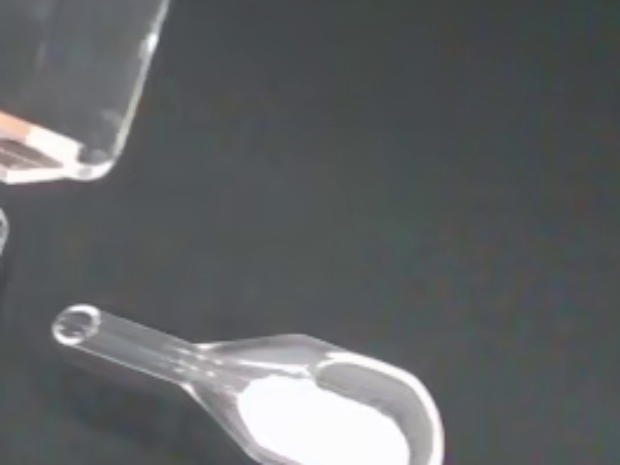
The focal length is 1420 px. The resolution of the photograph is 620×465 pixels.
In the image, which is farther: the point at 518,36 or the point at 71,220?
the point at 518,36

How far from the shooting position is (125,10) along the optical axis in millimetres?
196

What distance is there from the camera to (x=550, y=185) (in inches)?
17.75

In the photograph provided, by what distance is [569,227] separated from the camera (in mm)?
447

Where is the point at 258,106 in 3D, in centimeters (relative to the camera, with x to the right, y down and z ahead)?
(-1.5, -3.7, 42.1)

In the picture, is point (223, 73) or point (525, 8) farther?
point (525, 8)

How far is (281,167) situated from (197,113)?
0.029 metres

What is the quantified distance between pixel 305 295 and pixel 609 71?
146 mm

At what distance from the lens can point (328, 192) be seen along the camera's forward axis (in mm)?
418

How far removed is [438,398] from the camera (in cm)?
40.3

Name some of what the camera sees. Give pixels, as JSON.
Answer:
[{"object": "clear scoop", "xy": [291, 403]}]

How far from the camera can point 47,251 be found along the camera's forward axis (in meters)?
0.374

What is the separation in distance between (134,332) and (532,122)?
0.155 meters

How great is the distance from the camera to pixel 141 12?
197 mm

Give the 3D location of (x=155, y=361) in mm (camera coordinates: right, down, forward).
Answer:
(-40, 34, 372)

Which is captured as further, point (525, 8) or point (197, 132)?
point (525, 8)

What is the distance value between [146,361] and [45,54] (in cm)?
19.2

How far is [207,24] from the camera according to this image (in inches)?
16.80
